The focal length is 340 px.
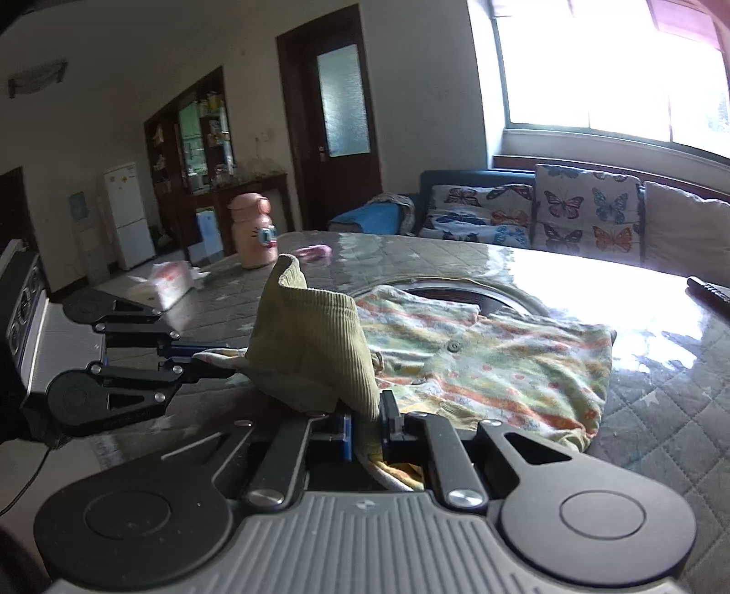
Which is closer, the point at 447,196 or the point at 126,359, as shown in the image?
the point at 126,359

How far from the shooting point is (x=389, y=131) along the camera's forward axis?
6.846 feet

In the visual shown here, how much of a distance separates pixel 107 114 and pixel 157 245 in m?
2.253

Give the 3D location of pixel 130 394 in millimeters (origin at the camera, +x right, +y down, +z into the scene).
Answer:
(-154, 51, 181)

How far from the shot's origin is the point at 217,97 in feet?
9.416

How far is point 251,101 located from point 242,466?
3.395m

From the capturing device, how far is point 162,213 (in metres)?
4.291

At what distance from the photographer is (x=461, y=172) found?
1.860 meters

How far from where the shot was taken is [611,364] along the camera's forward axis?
25.8 cm

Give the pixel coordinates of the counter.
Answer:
(661, 411)

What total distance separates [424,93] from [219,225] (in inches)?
87.45

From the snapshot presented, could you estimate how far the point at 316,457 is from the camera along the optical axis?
8.9cm

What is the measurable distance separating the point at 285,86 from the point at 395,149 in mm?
1214

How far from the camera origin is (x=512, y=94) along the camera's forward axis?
82.03 inches

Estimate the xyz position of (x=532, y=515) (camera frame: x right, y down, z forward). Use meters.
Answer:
(0.029, 0.035, 0.047)

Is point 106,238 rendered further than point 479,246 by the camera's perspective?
Yes

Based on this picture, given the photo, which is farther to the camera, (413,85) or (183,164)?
(183,164)

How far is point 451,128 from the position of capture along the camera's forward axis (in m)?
1.858
